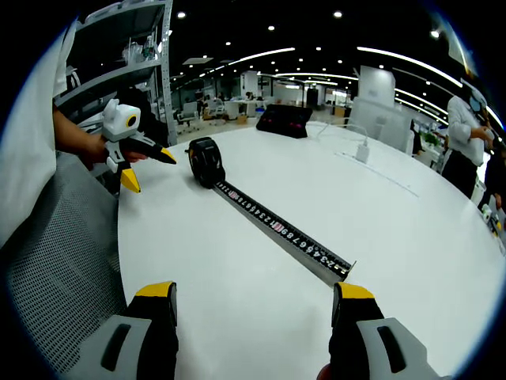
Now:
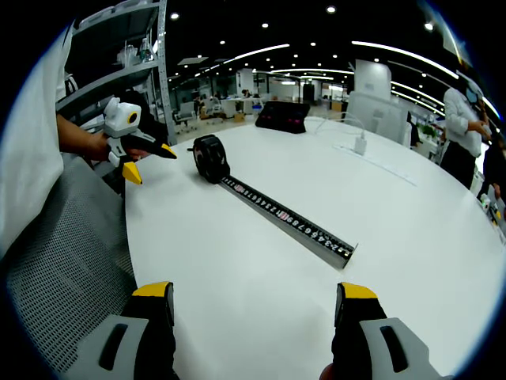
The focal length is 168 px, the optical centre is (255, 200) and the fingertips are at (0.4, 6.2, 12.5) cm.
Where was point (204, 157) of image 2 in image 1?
[199, 160]
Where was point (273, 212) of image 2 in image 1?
[267, 222]
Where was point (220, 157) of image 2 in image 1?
[215, 161]
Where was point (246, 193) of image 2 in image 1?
[240, 200]
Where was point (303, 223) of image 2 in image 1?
[298, 236]
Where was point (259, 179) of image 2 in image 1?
[256, 184]
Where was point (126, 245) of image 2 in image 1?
[116, 248]
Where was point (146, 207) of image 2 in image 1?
[140, 209]
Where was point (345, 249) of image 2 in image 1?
[341, 266]
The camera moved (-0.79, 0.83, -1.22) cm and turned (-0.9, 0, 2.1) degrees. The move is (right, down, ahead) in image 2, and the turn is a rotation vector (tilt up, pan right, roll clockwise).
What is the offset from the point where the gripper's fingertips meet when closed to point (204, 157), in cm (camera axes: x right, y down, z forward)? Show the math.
Same point in image 1: (199, 160)
Lens distortion: small
Corrected for the turn = (199, 160) rotated by (0.9, 0, -2.1) degrees = (197, 159)
Shift in x = 197 − 204 = -7 px, too small to triangulate
Depth ≈ 30.1 cm
Right of the camera ≈ -9.7 cm
Down from the camera ≈ -8.3 cm
Offset = (right, down, depth) − fingertips = (-9.7, -8.3, 30.1) − (0.4, 6.2, 12.5) = (-10.1, -14.5, 17.6) cm
Is that point where the fingertips would close? no
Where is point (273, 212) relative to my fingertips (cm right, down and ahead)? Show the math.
Same point in image 1: (267, 222)
Lens distortion: small
Corrected for the turn = (267, 222) rotated by (0.9, 0, -2.1) degrees = (268, 219)
Shift in y = 219 − 212 = 7 px, too small to triangulate
Depth ≈ 22.8 cm
Right of the camera = (x − centre x) × depth / focal length = (273 − 255) × 22.8 / 168 = 2.4 cm
Down from the camera = (y − centre y) × depth / focal length = (212 − 200) × 22.8 / 168 = 1.6 cm
Offset = (right, down, depth) − fingertips = (2.4, 1.6, 22.8) − (0.4, 6.2, 12.5) = (2.0, -4.6, 10.3) cm
Is that point where the fingertips would close? no
